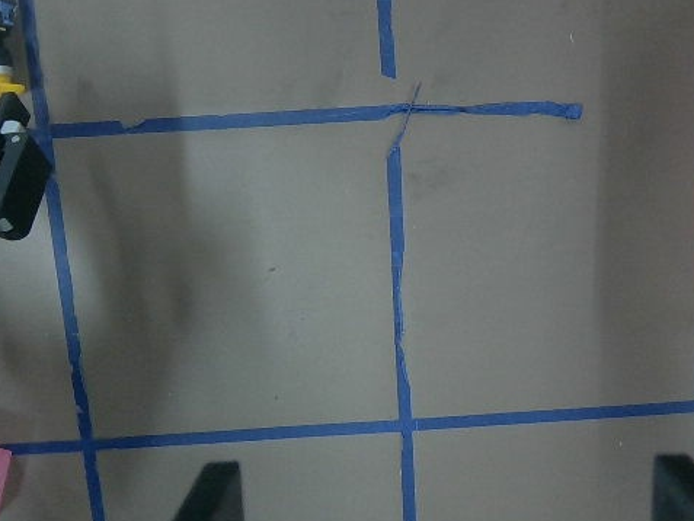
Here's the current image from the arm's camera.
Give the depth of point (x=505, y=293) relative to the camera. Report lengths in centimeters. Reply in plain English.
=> Seen from the camera, point (x=505, y=293) lies at a depth of 49.4 centimetres.
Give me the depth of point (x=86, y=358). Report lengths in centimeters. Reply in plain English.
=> The distance from the camera to point (x=86, y=358) is 51.8 centimetres.
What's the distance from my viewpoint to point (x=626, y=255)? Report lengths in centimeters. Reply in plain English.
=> From the lens, point (x=626, y=255) is about 48.4 centimetres away.
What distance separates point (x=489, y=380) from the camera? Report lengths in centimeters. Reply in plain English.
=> Point (x=489, y=380) has a depth from the camera of 51.0 centimetres.
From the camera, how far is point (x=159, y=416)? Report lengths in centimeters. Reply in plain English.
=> Point (x=159, y=416) sits 52.6 centimetres from the camera.
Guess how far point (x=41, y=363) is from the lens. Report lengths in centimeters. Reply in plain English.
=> The distance from the camera to point (x=41, y=363) is 52.0 centimetres.
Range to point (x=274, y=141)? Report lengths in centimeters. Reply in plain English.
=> The camera sees point (x=274, y=141) at a depth of 47.6 centimetres.
